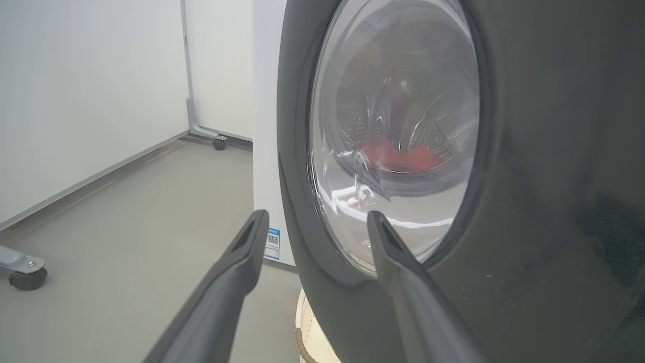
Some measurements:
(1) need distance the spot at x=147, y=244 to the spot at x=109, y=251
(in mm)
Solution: Roughly 80mm.
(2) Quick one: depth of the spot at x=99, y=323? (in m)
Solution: Roughly 0.439m.
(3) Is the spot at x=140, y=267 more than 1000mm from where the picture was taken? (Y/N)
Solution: N.
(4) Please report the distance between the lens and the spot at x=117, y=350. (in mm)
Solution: Roughly 411mm.
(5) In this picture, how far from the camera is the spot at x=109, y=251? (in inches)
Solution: Roughly 22.4in.
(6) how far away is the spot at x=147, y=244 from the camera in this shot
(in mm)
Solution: Roughly 611mm.
